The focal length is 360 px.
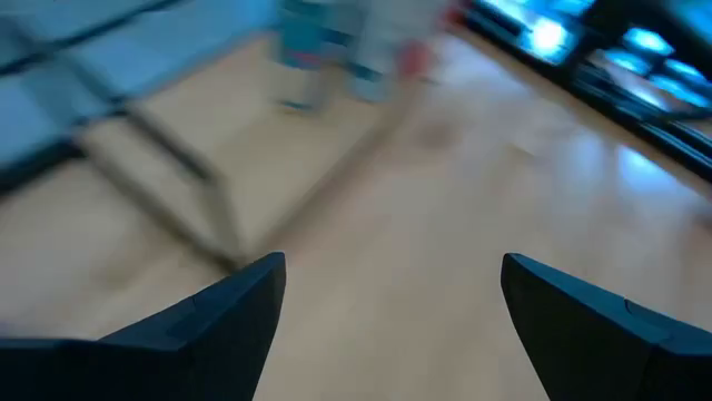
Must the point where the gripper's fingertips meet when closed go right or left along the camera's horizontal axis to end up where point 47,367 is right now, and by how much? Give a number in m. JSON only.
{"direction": "left", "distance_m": 0.041}

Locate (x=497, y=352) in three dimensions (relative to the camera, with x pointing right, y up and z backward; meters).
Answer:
(0.139, -0.148, -0.359)

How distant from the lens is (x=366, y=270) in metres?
0.371

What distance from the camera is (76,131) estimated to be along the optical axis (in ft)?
1.092

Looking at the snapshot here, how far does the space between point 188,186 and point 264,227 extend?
0.079 meters

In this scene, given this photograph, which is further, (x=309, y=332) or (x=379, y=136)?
(x=379, y=136)

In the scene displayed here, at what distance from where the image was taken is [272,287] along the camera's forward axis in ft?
0.302

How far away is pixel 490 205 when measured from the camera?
1.476 ft

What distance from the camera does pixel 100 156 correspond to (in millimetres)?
319

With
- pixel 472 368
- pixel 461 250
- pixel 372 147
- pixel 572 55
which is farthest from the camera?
pixel 572 55

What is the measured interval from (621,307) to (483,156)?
44.5 cm

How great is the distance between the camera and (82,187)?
0.346 m

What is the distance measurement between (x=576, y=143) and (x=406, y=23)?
35.8 centimetres

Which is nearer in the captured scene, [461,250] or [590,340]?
[590,340]

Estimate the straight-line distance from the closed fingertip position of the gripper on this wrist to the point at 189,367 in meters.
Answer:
0.065

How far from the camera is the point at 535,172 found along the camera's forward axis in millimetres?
497

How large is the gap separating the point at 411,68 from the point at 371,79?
0.087m

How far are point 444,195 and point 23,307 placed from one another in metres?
0.418

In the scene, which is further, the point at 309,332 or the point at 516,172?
the point at 516,172

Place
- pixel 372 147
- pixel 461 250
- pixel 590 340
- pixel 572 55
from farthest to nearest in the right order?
pixel 572 55
pixel 372 147
pixel 461 250
pixel 590 340

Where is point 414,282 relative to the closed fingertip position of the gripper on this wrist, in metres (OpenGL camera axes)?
(0.048, -0.062, -0.267)

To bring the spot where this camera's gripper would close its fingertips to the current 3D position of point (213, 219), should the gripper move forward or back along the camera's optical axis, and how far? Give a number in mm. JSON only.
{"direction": "forward", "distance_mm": 203}

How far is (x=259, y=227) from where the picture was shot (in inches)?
12.57

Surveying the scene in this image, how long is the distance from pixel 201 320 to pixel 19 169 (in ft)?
1.273

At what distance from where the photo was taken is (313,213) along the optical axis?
0.390 m

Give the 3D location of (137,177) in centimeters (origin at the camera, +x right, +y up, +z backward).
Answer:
(-19.6, 2.4, -31.6)

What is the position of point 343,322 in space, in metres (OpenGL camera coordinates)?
(-0.015, -0.111, -0.340)
